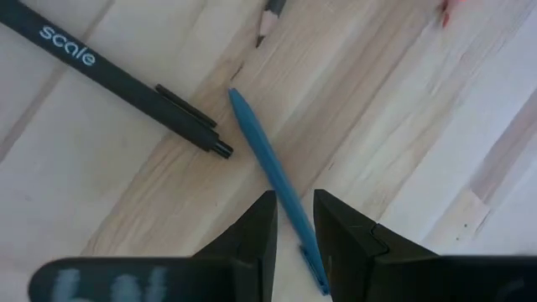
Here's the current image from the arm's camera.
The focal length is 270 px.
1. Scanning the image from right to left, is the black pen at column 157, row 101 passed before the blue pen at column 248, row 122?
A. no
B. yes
A.
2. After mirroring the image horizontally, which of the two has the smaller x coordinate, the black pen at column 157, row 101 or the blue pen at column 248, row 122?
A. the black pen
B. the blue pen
B.
